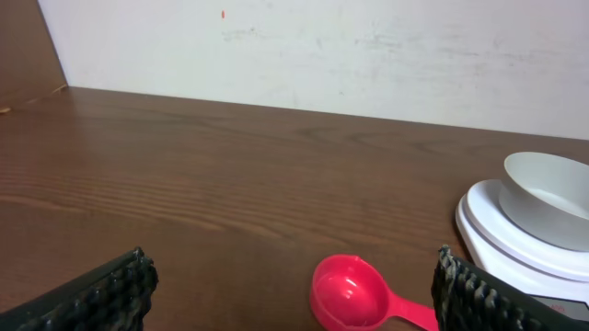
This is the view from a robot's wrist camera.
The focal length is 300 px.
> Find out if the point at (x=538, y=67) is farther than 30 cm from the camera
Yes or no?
Yes
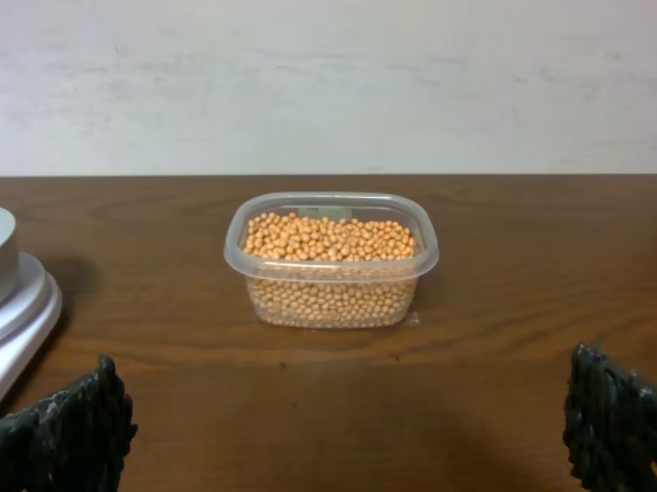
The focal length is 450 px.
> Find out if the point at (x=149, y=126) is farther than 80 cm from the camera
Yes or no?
No
